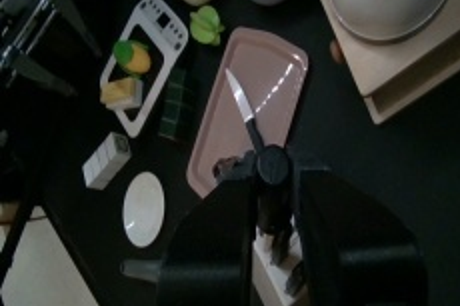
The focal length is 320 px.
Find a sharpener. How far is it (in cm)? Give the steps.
Pixel: (105, 159)
Edge pixels: (94, 152), (117, 170)
Size in pixels = √((117 − 94)² + (170 − 152)²) = 29 px
Actual size ≈ 5.4 cm
Distance from the camera = focal length × actual size / size in pixels = 320 × 5.4 / 29 = 59.6 cm
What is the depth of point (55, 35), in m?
0.651
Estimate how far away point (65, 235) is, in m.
0.677
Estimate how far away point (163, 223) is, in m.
0.550
